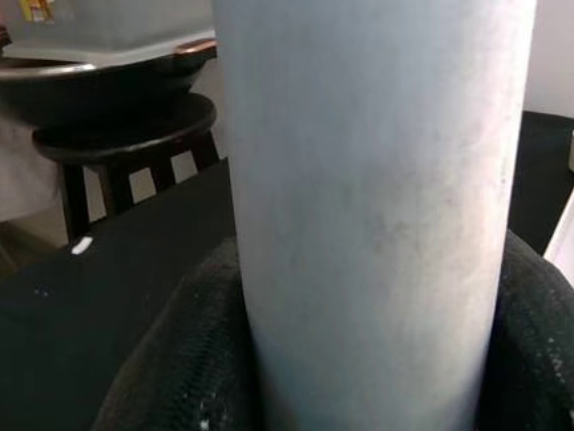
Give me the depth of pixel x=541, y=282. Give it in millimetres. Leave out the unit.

67

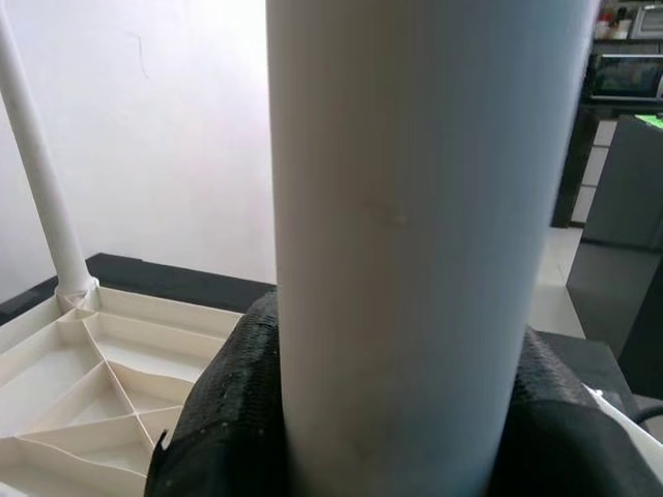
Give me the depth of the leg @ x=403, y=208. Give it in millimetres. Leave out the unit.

56

